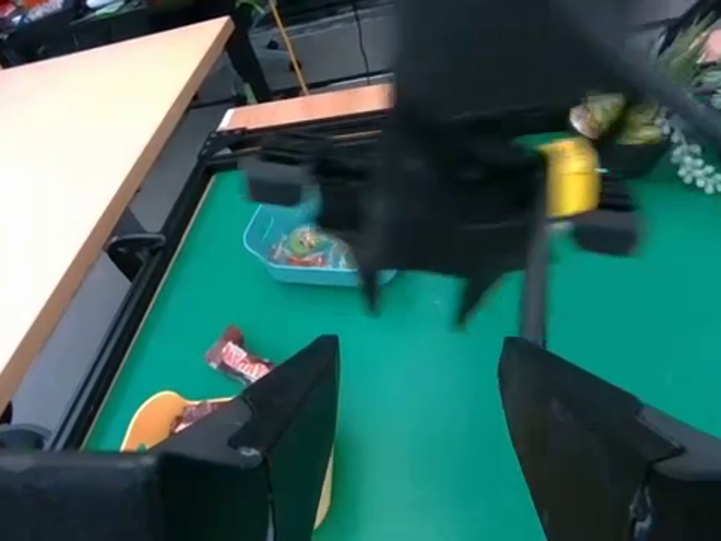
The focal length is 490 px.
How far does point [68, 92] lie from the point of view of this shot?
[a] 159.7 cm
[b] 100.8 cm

[b]

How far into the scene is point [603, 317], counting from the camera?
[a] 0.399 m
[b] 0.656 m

[a]

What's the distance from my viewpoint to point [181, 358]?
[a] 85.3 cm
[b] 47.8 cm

[b]

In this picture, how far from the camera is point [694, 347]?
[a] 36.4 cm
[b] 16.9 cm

[a]

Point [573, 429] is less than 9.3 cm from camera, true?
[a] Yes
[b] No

[a]

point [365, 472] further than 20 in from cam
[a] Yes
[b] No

[b]

